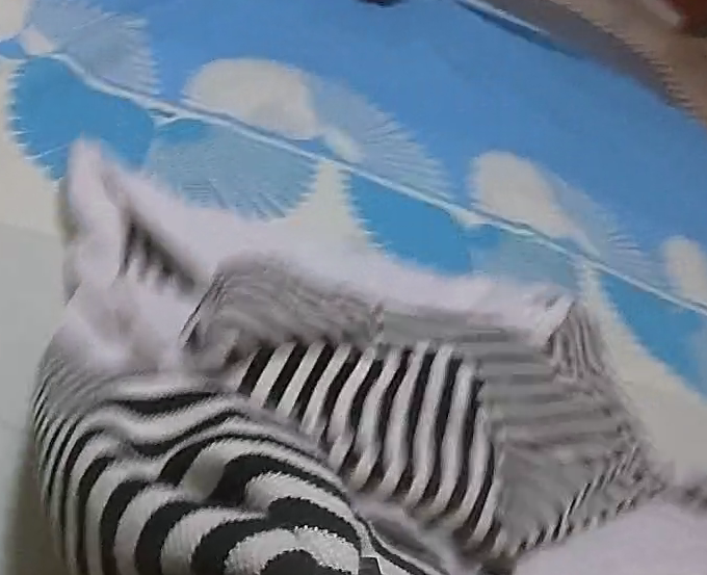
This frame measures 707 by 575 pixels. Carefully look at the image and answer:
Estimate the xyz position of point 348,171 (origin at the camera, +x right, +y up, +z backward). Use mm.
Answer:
(-4, 105, -695)

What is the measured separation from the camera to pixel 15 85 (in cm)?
55.6

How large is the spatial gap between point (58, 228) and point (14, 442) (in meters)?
0.165

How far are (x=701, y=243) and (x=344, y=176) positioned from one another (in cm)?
60.3

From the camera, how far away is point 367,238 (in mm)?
638

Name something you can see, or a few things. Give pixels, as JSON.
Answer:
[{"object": "striped knit garment", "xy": [308, 421]}]

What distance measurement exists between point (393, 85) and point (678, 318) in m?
0.414

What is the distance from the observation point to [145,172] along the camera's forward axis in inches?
22.06

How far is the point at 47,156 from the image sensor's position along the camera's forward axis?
1.700 ft

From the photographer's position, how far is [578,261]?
0.792 metres

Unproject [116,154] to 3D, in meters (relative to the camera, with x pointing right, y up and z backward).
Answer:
(-0.174, 0.102, -0.557)

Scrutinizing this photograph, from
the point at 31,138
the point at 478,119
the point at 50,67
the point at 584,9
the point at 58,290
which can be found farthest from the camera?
the point at 584,9

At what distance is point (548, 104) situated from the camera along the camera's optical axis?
1.078 metres

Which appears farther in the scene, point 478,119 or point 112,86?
point 478,119

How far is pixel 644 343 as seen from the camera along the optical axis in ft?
2.435

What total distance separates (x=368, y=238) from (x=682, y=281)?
1.552ft

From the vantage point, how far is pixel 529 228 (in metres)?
0.787

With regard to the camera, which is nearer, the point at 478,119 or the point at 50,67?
the point at 50,67
